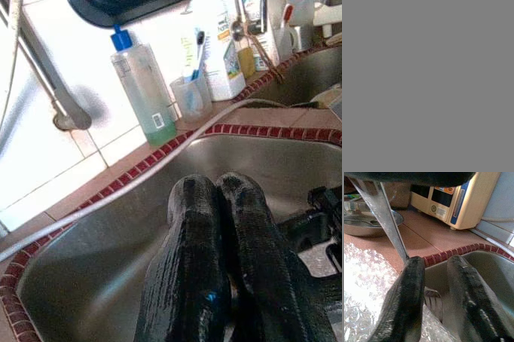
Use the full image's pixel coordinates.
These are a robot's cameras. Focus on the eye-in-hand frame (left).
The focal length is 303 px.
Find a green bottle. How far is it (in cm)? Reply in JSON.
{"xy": [144, 90], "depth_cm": 52.7}
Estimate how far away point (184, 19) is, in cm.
57.2
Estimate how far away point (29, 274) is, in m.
0.386
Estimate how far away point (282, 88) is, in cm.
74.0
